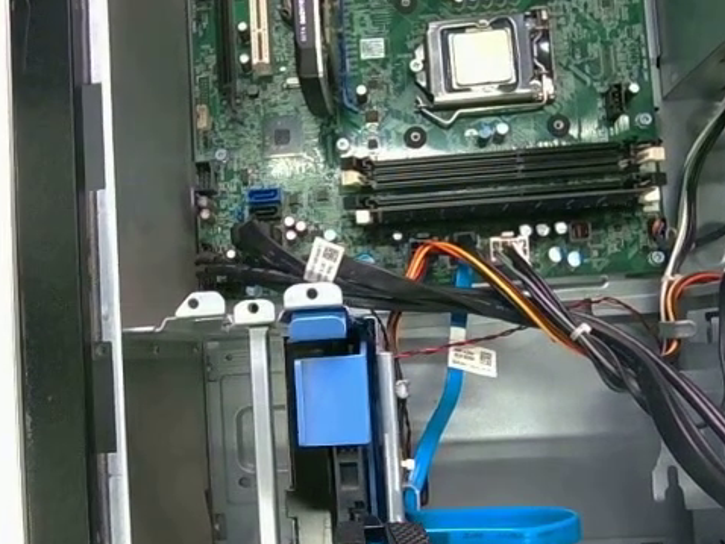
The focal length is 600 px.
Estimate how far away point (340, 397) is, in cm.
17.7
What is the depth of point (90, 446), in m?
0.168
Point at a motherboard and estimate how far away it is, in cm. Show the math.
Location: (396, 99)
Endpoints: (194, 113), (654, 113)
Size in the image = 654 − 194 = 460 px
Physical size ≈ 24.4 cm
Distance = focal length × physical size ÷ size in the image = 600 × 24.4 ÷ 460 = 31.8 cm
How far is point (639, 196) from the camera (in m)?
0.291
